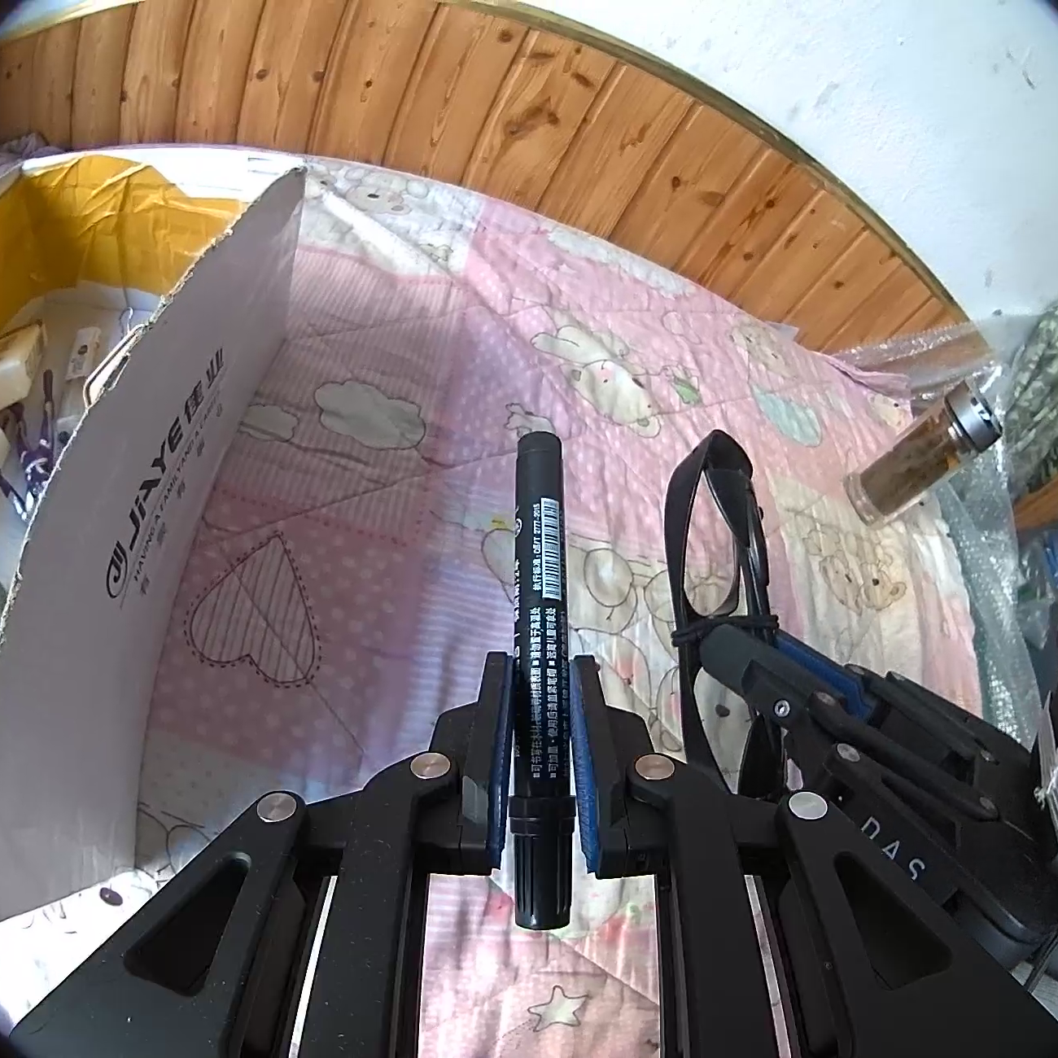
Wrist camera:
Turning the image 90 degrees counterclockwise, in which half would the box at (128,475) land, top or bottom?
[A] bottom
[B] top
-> [A]
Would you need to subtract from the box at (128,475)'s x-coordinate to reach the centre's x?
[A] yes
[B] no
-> [B]
